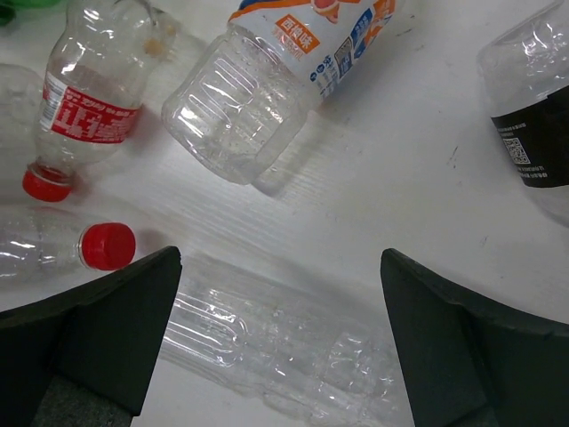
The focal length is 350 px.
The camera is 23.2 cm above the tabletop.
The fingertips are 8.7 cm off the tabletop.
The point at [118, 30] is 2.9 cm above the tabletop.
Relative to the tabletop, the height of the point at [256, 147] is 4.7 cm.
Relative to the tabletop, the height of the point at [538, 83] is 6.2 cm.
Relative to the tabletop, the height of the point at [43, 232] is 3.1 cm.
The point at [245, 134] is 5.4 cm above the tabletop.
